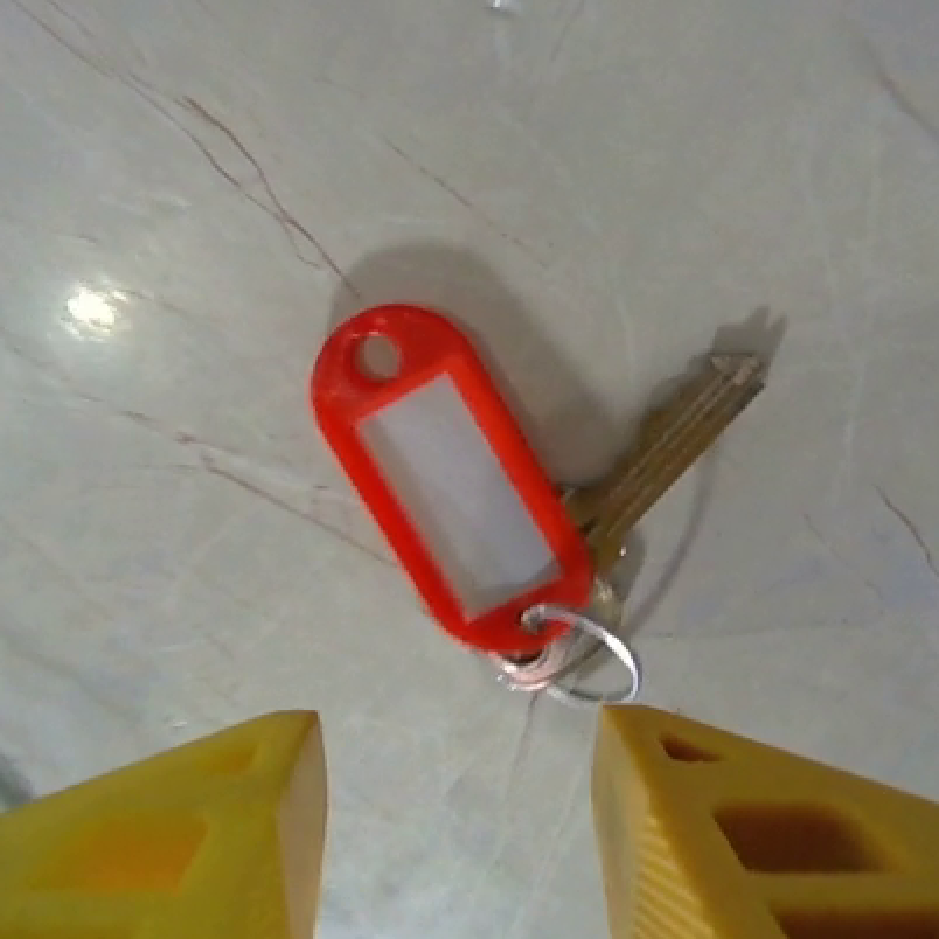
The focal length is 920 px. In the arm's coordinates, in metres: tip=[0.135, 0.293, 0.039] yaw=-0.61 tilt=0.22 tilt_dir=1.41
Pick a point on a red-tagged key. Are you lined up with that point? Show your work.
Red-tagged key: at (435, 480)
Where the gripper would land: (478, 622)
Offset right in the image ~ -0.006 m
Offset up in the image ~ 0.019 m
Image right, in the arm's axes = (cos(yaw), sin(yaw)) = (cos(-0.61), sin(-0.61)) = (0.820, -0.573)
Image up, in the arm's axes = (-sin(yaw), cos(yaw)) = (0.573, 0.820)
Move = offset right * image right + offset up * image up = -0.006 * (0.820, -0.573) + 0.019 * (0.573, 0.820) = (0.006, 0.019) m
Goal = tip + move = (0.135, 0.293) + (0.006, 0.019) = (0.141, 0.312) m
Distance to move = sqrt(0.006**2 + 0.019**2) = 0.01992 m
Lined up (within 0.02 m)? 0.01992 < 0.02, so yes
